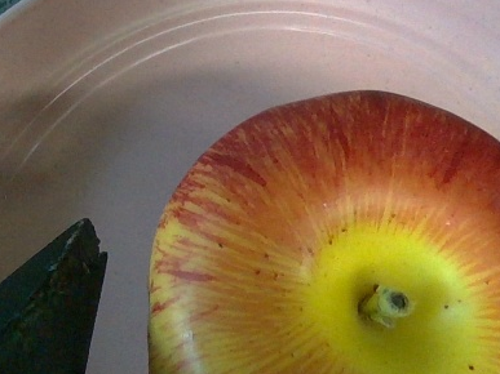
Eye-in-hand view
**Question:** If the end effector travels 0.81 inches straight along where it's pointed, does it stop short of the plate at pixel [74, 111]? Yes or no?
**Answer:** Yes

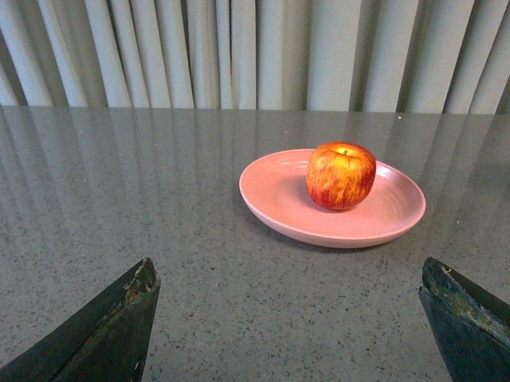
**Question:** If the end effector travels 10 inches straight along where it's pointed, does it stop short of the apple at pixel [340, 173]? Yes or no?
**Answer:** No

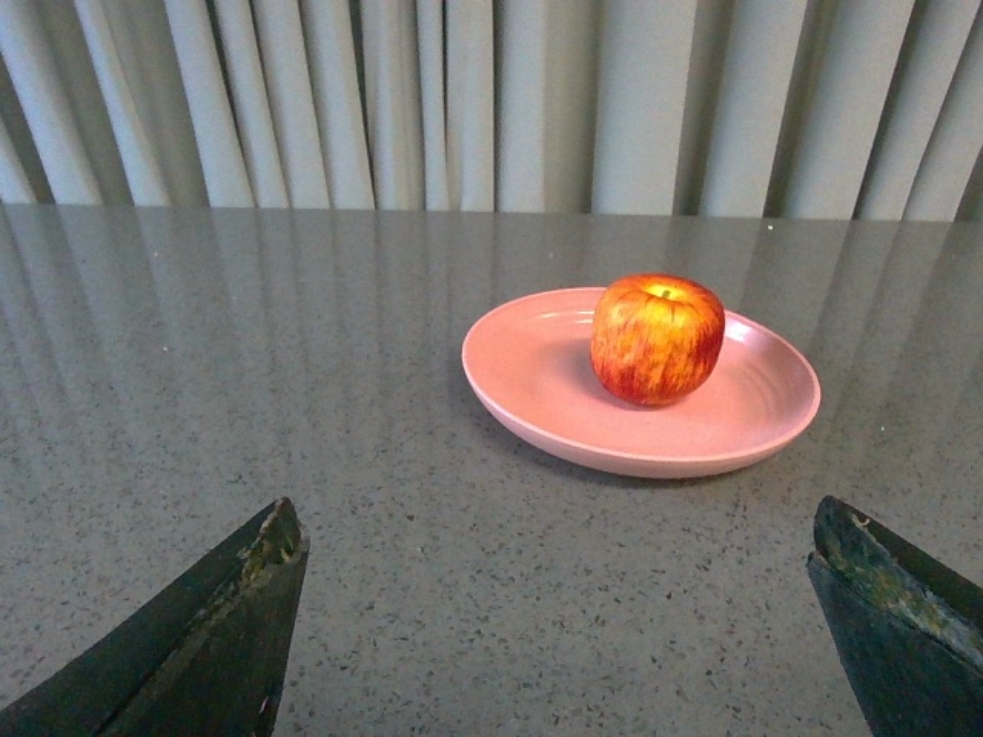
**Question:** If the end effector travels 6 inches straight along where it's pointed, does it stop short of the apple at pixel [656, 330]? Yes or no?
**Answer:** Yes

